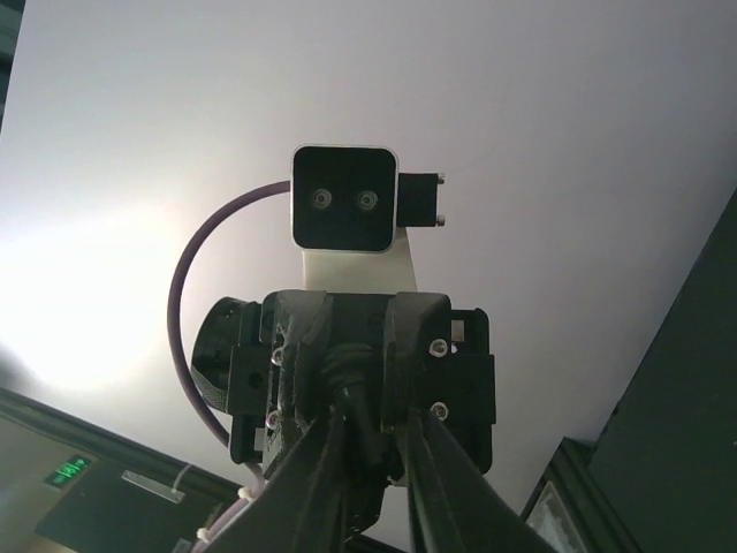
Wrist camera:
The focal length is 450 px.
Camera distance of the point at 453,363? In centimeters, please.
16.7 cm
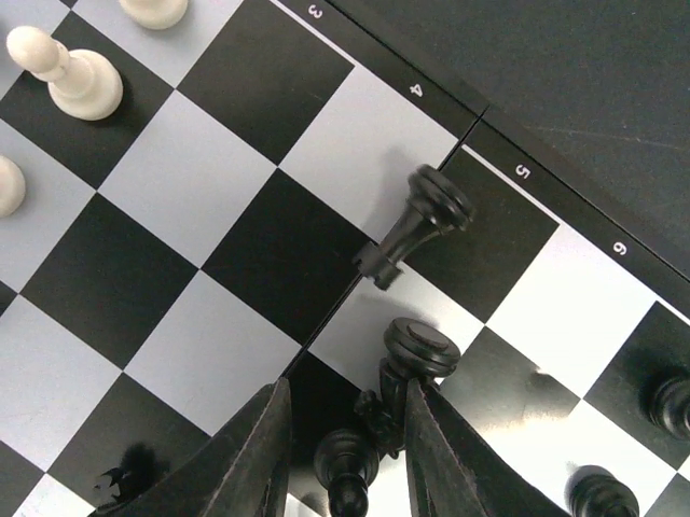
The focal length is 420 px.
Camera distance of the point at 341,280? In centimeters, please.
10.5 cm
